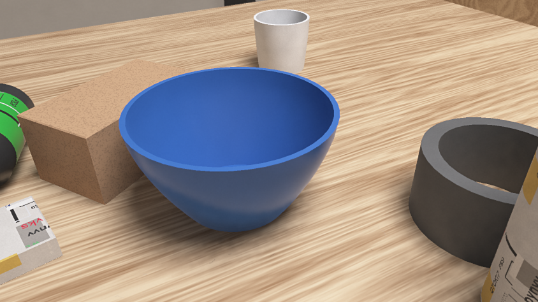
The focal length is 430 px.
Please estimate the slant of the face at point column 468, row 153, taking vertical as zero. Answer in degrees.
0 degrees
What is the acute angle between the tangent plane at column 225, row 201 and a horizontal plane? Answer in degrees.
69 degrees
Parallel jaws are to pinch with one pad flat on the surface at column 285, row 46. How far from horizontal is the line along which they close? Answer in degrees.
4 degrees
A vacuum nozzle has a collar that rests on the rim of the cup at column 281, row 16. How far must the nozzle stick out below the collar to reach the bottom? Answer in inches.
2.1 inches
